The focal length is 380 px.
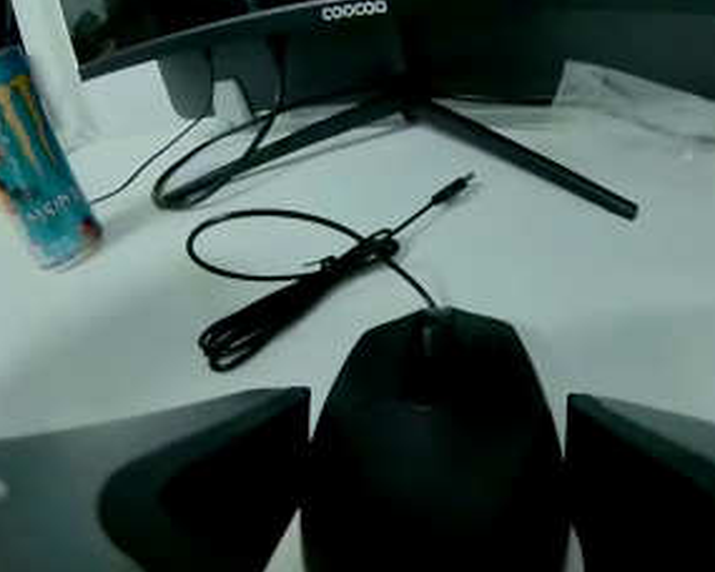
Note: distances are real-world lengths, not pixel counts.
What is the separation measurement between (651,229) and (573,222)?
4.1 cm

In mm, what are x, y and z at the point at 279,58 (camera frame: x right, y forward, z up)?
(-65, 255, 167)

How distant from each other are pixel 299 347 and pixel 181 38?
0.25 metres

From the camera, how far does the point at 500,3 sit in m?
0.16

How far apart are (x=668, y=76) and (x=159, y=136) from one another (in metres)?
0.57

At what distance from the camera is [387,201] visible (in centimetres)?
22.4

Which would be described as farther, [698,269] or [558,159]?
[558,159]

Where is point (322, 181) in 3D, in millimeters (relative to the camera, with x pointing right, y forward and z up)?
(-26, 259, 72)

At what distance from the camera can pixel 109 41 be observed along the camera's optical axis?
10.74 inches

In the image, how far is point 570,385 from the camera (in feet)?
0.38

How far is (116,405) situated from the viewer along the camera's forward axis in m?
0.15

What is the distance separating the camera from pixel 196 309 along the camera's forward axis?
0.19 meters

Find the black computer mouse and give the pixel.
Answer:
(435,515)

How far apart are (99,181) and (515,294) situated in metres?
0.43

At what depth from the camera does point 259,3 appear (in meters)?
0.21

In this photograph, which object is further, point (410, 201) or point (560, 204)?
point (410, 201)

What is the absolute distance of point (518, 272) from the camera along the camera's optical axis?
15.9 cm

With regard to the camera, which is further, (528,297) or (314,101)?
(314,101)
